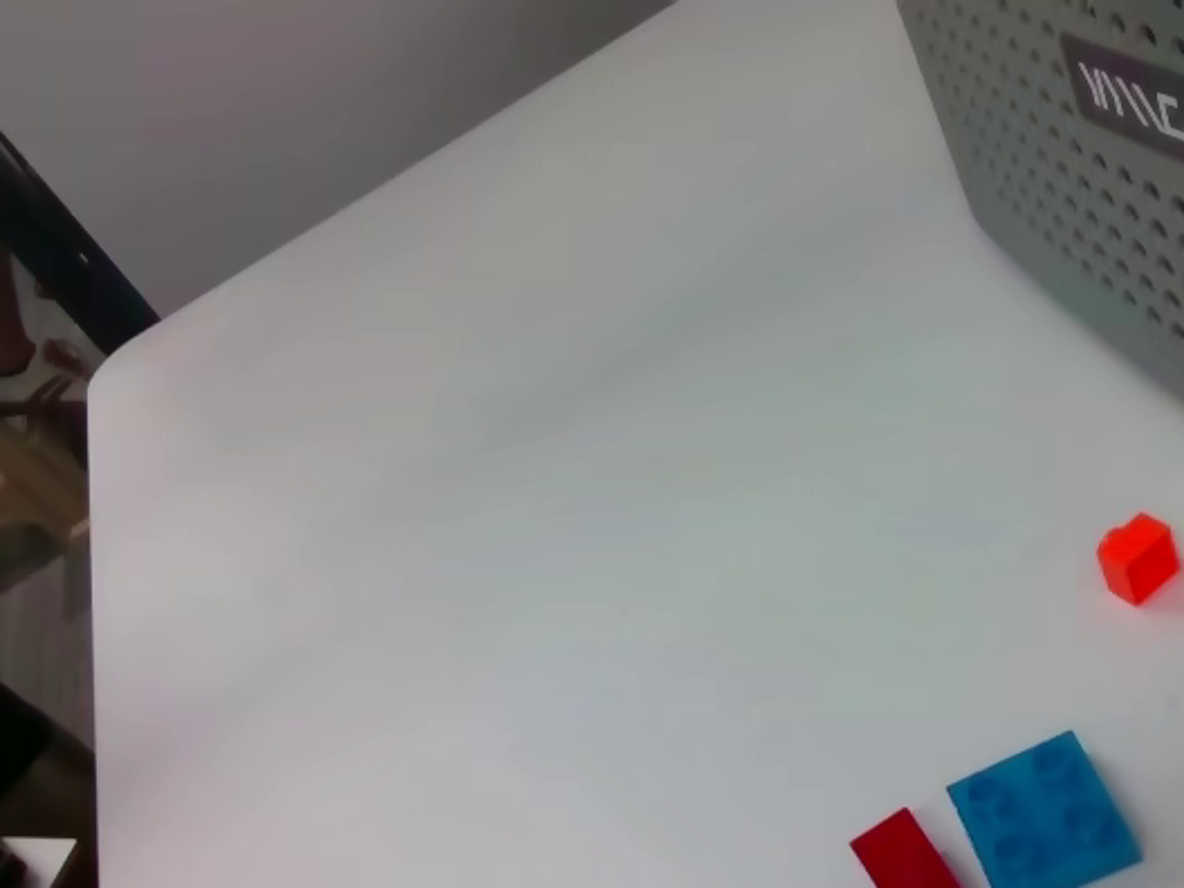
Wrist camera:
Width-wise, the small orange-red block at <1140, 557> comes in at 20 mm.
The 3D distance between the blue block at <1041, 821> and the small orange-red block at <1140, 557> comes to 71 mm.
